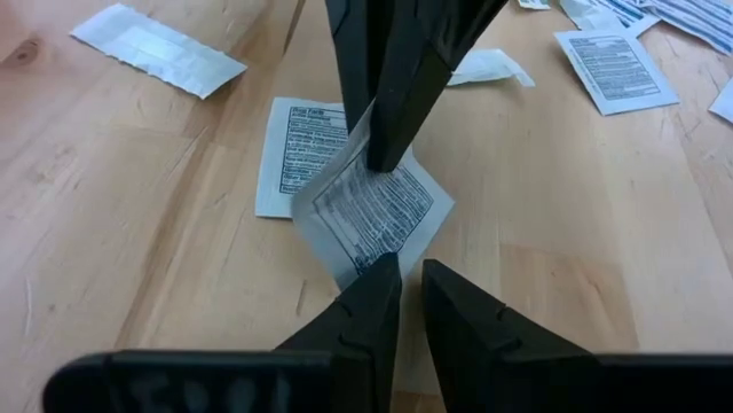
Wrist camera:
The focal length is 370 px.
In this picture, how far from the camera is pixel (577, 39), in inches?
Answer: 7.0 in
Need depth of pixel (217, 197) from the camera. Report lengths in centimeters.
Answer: 11.2 cm
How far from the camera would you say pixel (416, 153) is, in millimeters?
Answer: 132 mm
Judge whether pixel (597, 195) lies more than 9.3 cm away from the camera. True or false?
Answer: true
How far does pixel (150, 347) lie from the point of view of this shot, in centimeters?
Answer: 9.0 cm
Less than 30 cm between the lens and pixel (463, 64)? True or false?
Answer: true
